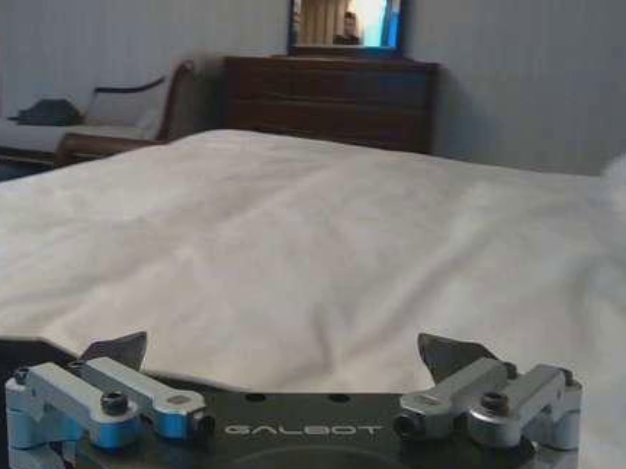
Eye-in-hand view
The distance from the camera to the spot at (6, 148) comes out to 3.31 m.
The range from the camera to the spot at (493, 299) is 0.53 m.
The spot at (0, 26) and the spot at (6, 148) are 1.25 m apart.
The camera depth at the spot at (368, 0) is 3.22 m.
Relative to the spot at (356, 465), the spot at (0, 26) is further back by 3.81 m.
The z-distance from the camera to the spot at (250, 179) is 0.97 m.
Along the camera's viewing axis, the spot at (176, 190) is 0.85 m out.
